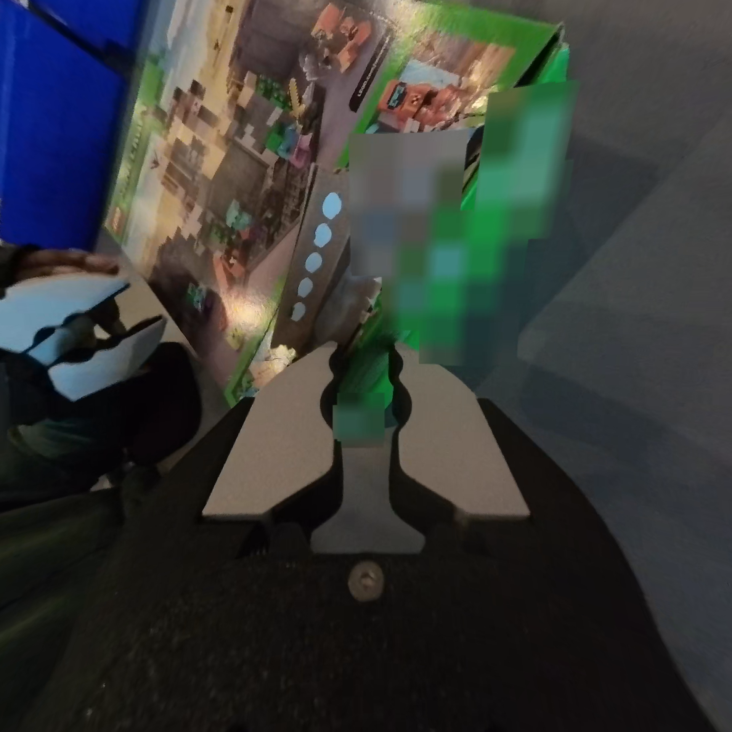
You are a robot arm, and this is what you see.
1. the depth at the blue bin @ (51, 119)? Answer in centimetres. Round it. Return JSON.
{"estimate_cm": 41}
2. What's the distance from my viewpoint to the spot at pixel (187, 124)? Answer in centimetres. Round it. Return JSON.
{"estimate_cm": 19}
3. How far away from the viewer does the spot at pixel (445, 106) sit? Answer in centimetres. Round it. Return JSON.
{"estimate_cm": 10}
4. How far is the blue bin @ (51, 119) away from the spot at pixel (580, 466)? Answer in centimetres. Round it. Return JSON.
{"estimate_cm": 69}
